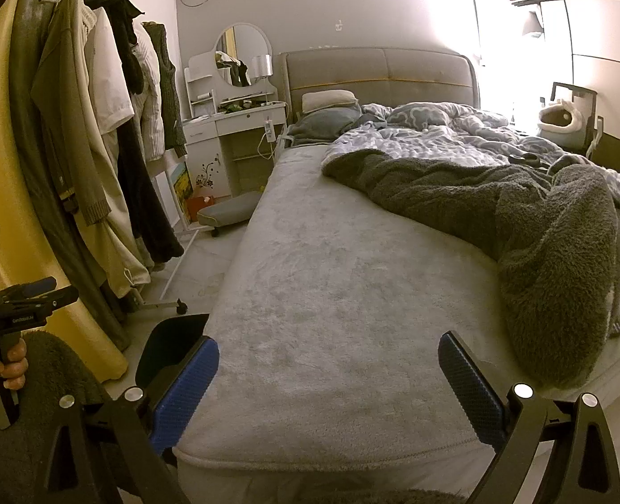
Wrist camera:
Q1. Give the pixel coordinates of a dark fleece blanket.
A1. <529, 232>

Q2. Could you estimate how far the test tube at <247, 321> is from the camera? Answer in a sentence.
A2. No test tube in view, so I can't say.

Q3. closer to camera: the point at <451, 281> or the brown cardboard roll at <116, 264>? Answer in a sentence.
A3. No brown cardboard roll in view, so I can't say.

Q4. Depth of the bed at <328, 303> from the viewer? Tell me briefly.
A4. 351mm or so.

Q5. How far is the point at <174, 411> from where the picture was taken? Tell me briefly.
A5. Close to 70mm.

